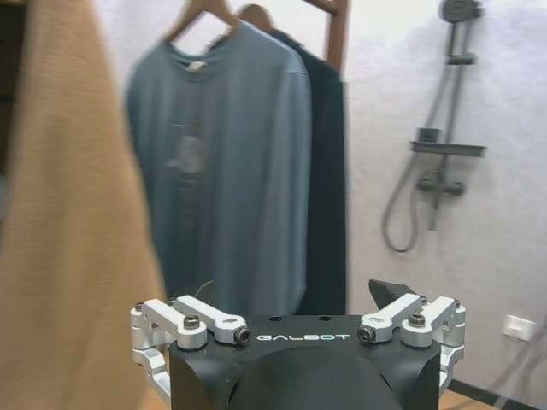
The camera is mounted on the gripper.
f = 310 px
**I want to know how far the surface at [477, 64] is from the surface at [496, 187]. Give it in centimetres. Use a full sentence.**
Measured in 3D, the distance from the surface at [477, 64] to the surface at [496, 187] is 48.3cm.

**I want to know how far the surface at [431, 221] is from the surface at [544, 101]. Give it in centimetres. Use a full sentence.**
Measured in 3D, the distance from the surface at [431, 221] to the surface at [544, 101] is 57.4cm.

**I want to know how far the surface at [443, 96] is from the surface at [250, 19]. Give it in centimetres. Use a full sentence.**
Measured in 3D, the distance from the surface at [443, 96] to the surface at [250, 19] is 95.9cm.

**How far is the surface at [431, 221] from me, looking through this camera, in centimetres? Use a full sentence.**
From the lens, the surface at [431, 221] is about 127.4cm away.

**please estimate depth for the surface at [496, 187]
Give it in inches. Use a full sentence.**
The surface at [496, 187] appears at a camera distance of 47.2in.

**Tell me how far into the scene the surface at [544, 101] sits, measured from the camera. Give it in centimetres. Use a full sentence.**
The distance between the lens and the surface at [544, 101] is 110.9cm.

